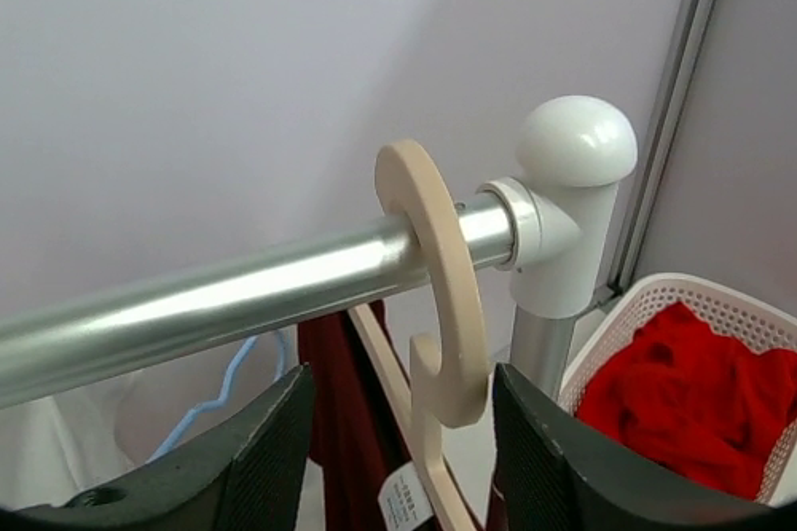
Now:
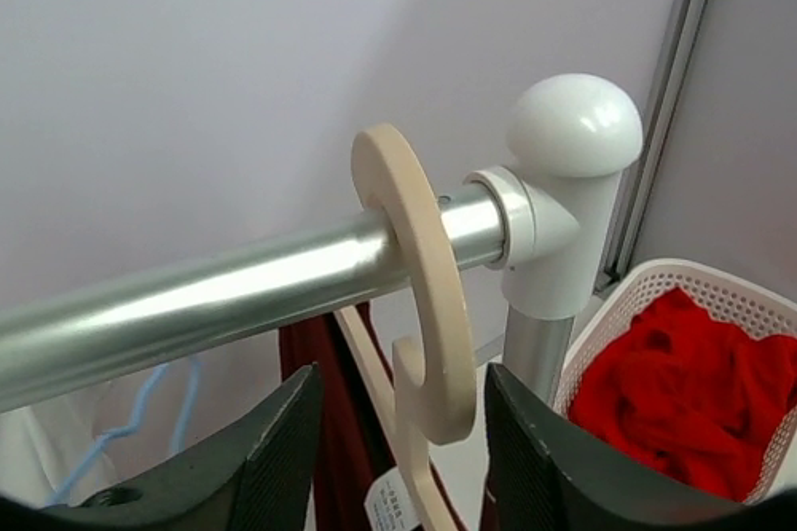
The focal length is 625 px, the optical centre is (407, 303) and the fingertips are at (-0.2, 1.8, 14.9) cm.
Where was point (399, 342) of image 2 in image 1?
[416, 337]
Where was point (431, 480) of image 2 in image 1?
[444, 470]
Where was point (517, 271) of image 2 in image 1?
[524, 273]
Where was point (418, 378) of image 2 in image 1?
[434, 368]
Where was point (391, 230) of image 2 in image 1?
[413, 233]
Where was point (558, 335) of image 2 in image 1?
[562, 333]
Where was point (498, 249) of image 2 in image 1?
[507, 251]
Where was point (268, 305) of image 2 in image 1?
[281, 304]
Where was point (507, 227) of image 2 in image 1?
[516, 231]
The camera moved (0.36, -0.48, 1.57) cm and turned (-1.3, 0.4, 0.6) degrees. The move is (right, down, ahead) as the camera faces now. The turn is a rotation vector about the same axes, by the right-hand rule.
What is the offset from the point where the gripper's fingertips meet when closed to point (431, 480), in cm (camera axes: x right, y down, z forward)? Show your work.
Same point in image 1: (444, 470)
Lens distortion: small
With the camera's turn undone = (444, 470) rotated by (1.3, -0.4, -0.6) degrees = (441, 454)
Shift in y = 454 - 480 = -26 px
Pixels from centre = 454 - 303 = 151 px
Depth = (focal length * move down - pixels from centre * move ahead) / shift = (625 * (-0.48) - 151 * 1.57) / (-26) = (-300 - 237.07) / (-26) = -537.07 / (-26) = 20.7 cm
Right of the camera = (x - centre x) * depth / focal length = (431 - 407) * 20.7 / 625 = 0.8 cm
Down from the camera = (y - centre y) * depth / focal length = (480 - 303) * 20.7 / 625 = 5.9 cm
From the fingertips = (right, down, depth) - fingertips = (0.8, 5.9, 20.7) - (-0.2, 1.8, 14.9) = (1.0, 4.1, 5.8) cm
Would closing now pinch that exact spot? no
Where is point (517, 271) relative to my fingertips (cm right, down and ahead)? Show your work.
Same point in image 1: (524, 273)
Lens distortion: small, but there's too little parallax to triangulate reliably
Depth by eye: about 16.6 cm
Right of the camera = (x - centre x) * depth / focal length = (517 - 407) * 16.6 / 625 = 2.9 cm
Down from the camera = (y - centre y) * depth / focal length = (271 - 303) * 16.6 / 625 = -0.8 cm
From the fingertips = (right, down, depth) - fingertips = (2.9, -0.8, 16.6) - (-0.2, 1.8, 14.9) = (3.1, -2.6, 1.7) cm
Would closing now pinch that exact spot? no
